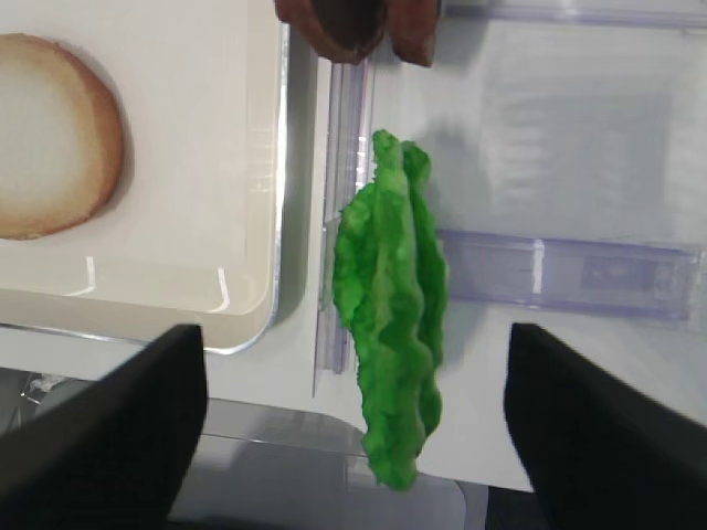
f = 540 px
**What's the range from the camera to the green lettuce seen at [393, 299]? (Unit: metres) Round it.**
The camera sees the green lettuce seen at [393, 299] at a depth of 0.13 m.

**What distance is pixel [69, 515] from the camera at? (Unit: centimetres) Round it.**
The z-distance from the camera to pixel [69, 515] is 7 cm.

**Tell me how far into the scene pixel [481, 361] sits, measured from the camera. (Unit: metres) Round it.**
From the viewpoint of this photo, pixel [481, 361] is 0.27 m away.

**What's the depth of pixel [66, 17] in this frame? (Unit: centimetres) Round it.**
The distance between the lens and pixel [66, 17] is 26 cm.

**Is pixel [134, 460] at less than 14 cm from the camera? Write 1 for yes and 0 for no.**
1

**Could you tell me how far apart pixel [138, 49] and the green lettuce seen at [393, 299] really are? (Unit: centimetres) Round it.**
As the crow flies, pixel [138, 49] to the green lettuce seen at [393, 299] is 20 cm.

